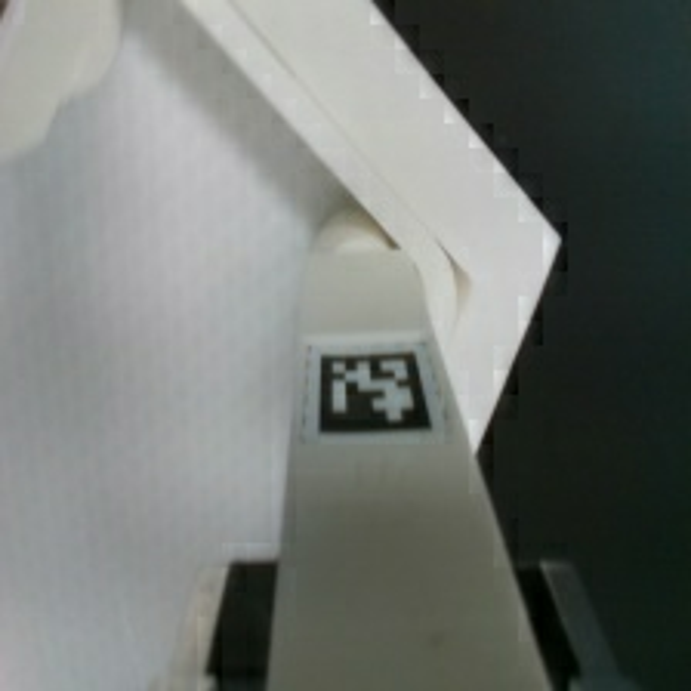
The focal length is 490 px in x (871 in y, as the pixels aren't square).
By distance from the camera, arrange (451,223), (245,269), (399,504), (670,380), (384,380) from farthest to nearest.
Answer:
(670,380) > (245,269) > (451,223) > (384,380) > (399,504)

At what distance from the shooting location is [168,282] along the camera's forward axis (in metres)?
0.169

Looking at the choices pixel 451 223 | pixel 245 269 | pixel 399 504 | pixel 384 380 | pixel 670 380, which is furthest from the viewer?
pixel 670 380

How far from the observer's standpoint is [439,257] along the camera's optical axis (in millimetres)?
148

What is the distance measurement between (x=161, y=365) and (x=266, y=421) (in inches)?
1.52

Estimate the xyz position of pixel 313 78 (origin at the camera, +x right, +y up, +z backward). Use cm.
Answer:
(-1.0, 4.1, -13.5)

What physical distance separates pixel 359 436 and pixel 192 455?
0.116 metres

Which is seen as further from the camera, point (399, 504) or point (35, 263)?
point (35, 263)

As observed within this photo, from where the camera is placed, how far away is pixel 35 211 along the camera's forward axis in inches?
6.32

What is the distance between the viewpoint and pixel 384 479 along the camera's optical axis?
0.076m

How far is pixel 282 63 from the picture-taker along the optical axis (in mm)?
134

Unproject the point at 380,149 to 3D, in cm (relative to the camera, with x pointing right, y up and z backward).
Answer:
(0.9, 3.1, -14.1)

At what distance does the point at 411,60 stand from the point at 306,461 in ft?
0.276

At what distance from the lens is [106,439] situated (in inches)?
6.95

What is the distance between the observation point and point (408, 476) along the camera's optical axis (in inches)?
3.00

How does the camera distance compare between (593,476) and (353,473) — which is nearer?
(353,473)

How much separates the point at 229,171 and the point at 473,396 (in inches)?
3.59

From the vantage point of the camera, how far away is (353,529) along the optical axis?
0.070 m

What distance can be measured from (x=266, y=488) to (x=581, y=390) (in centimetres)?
12.6

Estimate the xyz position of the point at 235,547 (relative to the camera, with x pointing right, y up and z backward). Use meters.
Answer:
(-0.044, -0.045, -0.189)

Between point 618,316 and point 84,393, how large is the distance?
0.654ft

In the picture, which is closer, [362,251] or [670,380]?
[362,251]

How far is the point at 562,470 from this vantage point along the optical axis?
0.655 feet
